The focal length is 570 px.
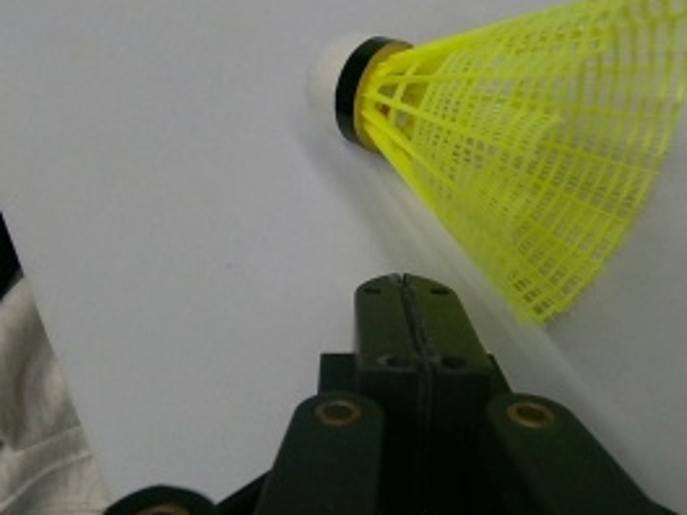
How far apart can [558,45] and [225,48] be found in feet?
0.368

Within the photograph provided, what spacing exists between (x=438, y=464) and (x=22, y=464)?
17.6cm

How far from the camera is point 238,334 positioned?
0.463 ft

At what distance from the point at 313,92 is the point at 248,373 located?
7.1 centimetres

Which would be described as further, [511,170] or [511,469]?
[511,170]

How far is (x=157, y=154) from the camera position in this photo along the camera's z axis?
0.539 feet

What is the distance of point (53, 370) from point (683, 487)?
0.201 metres

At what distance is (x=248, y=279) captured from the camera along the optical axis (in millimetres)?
146

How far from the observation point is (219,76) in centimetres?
16.9

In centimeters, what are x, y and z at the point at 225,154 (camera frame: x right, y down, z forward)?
(-3.3, -2.9, 16.0)

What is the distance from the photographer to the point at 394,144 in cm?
11.9

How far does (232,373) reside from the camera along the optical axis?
0.138m

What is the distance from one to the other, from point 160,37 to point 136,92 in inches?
0.79

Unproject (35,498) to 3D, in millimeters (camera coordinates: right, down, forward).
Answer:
(-106, 83, 190)

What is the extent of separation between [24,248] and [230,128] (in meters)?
0.069

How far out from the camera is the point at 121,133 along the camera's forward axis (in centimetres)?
17.0

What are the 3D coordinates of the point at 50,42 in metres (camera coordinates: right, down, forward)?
(-0.097, -0.071, 0.188)

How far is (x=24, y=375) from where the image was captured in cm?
20.5

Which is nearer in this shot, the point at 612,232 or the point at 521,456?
the point at 521,456

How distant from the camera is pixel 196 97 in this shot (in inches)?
6.63

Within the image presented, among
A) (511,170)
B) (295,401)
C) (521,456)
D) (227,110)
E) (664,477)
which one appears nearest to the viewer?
(521,456)

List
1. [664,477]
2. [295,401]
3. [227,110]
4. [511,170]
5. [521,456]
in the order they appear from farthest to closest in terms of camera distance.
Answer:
[227,110], [295,401], [664,477], [511,170], [521,456]
